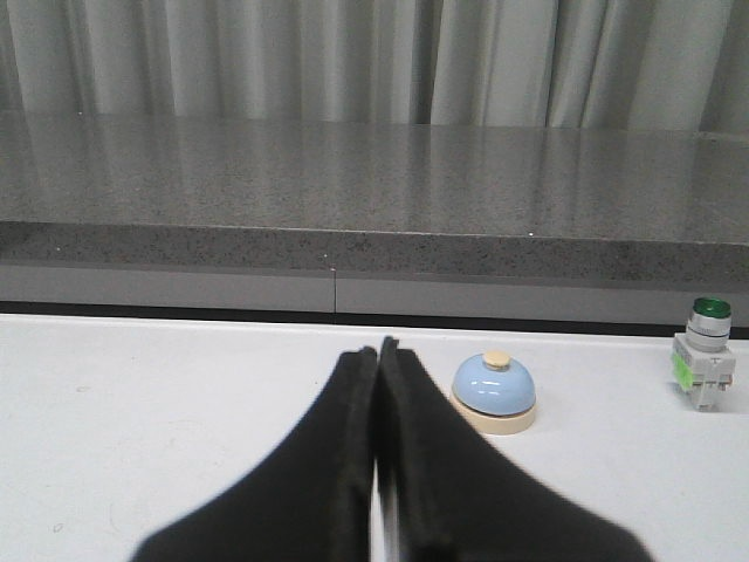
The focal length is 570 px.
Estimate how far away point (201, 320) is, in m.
0.569
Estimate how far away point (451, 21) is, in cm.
99.3
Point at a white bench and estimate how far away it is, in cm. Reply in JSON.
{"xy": [141, 409], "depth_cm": 42.9}
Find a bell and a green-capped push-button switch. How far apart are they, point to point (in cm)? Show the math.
Bell: pixel (494, 392), depth ≈ 40.7 cm
Green-capped push-button switch: pixel (705, 369), depth ≈ 41.8 cm
Offset across the image ≈ 15.5 cm
Depth offset = 41.8 − 40.7 = 1.1 cm
Distance = √(offset across the image² + depth offset²) = √(15.5² + 1.1²) = 15.5 cm
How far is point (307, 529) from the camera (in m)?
0.060
